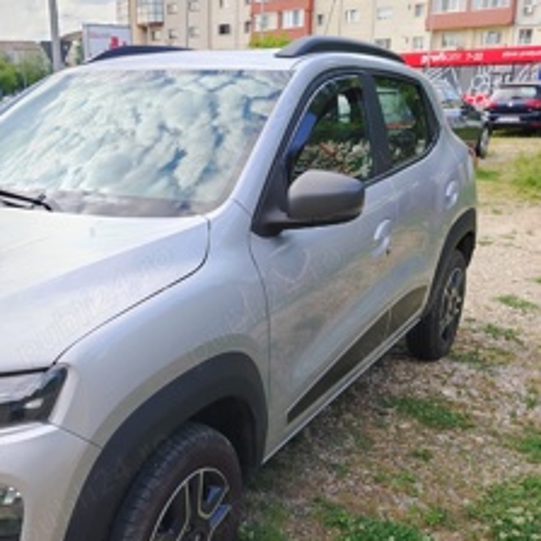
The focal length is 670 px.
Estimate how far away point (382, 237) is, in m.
2.389
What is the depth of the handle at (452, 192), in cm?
309.1
